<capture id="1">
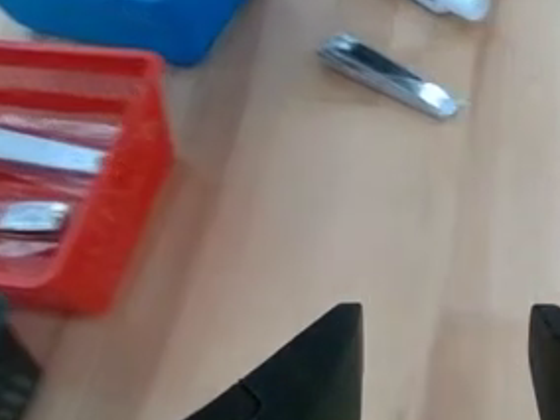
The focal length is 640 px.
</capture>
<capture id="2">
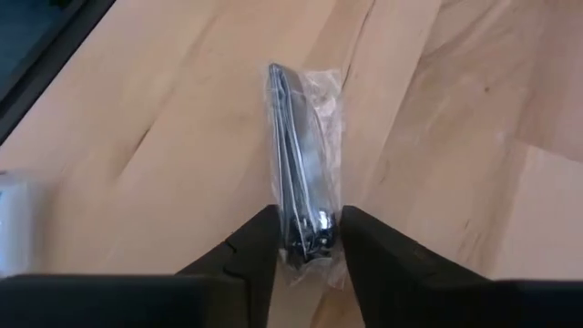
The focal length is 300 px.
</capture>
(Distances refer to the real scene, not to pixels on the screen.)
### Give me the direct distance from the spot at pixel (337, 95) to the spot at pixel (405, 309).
The distance is about 7.4 centimeters.

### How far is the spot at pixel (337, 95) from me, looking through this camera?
Roughly 10.9 centimeters from the viewpoint.

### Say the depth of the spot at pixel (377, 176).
Roughly 10.4 centimeters from the viewpoint.

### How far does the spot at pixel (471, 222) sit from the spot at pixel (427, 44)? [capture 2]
Around 7.0 centimeters.

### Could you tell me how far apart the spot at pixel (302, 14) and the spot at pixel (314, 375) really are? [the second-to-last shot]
Just about 31.4 centimeters.

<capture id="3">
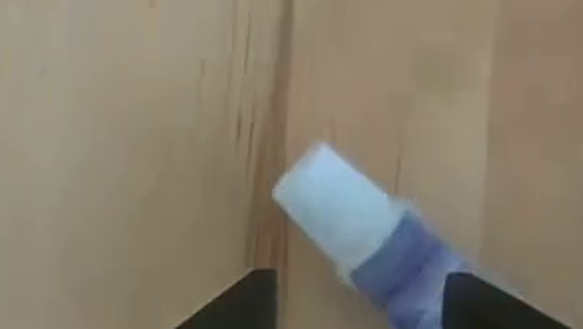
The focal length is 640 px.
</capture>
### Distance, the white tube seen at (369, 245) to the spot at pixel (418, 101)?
4.0 centimeters or so.

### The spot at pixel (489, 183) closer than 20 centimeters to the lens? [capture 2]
Yes

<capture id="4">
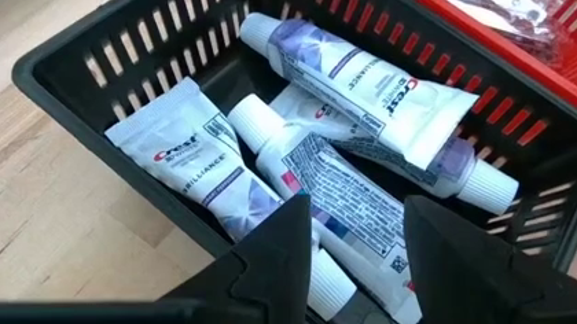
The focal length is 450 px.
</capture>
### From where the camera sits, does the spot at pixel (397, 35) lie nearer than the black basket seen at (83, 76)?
No

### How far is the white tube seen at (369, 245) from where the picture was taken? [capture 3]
I'd say 12.2 centimeters.

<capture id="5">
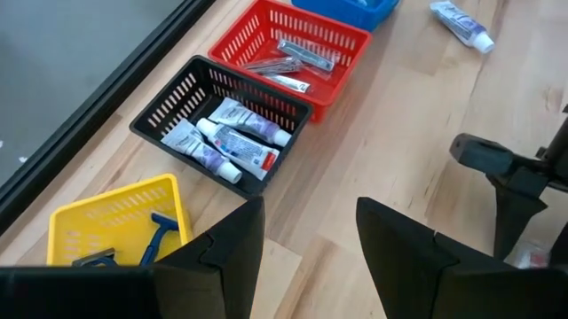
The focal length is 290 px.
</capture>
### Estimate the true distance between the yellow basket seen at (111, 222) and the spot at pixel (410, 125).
I get 33.3 centimeters.

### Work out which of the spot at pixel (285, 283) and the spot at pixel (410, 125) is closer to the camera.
Closer: the spot at pixel (285, 283)

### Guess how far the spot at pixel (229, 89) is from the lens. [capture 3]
It's roughly 13.9 centimeters from the lens.

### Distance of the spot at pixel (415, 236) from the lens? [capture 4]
Maybe 9.4 centimeters.

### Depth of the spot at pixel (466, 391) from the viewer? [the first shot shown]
About 23.2 centimeters from the camera.

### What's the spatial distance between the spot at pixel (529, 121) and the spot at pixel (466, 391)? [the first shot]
~13.4 centimeters

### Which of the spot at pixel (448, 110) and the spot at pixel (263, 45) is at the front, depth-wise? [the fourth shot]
The spot at pixel (448, 110) is closer to the camera.

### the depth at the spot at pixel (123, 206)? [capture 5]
Somewhere near 26.8 centimeters.

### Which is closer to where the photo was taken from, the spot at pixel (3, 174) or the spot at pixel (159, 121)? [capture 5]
Going with the spot at pixel (159, 121).

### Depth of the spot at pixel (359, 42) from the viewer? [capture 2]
Roughly 11.7 centimeters.

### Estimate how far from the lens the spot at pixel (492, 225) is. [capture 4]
It's roughly 16.6 centimeters from the lens.

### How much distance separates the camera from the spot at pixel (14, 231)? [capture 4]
It's about 16.0 centimeters away.

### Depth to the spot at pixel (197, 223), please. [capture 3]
Maybe 13.8 centimeters.

